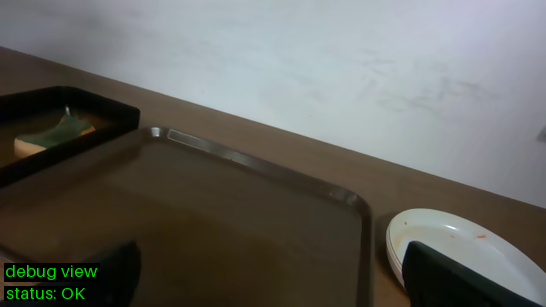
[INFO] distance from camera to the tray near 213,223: 347 mm.
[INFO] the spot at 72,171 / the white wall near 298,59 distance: 450 mm.
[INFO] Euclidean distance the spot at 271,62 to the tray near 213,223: 389 mm.
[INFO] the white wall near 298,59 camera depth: 584 mm.
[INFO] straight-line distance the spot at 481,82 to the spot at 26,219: 722 mm.
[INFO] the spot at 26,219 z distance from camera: 297 mm.
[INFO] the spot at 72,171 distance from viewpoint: 375 mm.
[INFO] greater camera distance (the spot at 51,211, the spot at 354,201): The spot at 354,201.
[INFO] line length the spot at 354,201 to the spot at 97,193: 362 mm.
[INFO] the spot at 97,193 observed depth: 352 mm.
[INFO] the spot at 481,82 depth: 511 mm.
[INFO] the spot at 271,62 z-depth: 602 mm.
